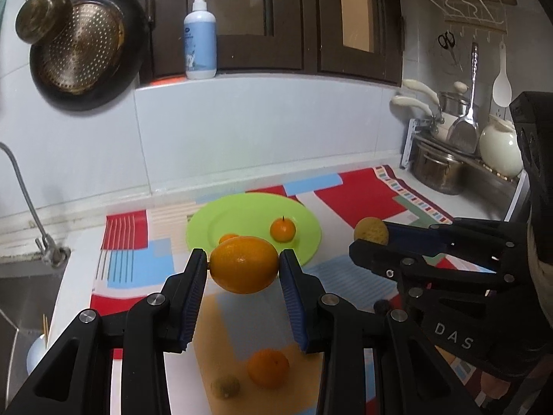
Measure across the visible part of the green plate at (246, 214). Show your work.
Real span ≈ 22.2 cm
Opposite edges: (191, 219), (321, 233)
Span in the image = √((321 - 191)² + (233 - 219)²) = 131 px
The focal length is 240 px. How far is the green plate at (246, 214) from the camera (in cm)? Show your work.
Distance = focal length · real span / span in the image = 240 · 22.2 / 131 = 40.7 cm
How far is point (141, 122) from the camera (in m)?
0.38
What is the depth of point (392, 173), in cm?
57.4
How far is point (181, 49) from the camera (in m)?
0.39
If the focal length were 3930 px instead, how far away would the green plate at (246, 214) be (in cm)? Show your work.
Distance = focal length · real span / span in the image = 3930 · 22.2 / 131 = 666.0 cm
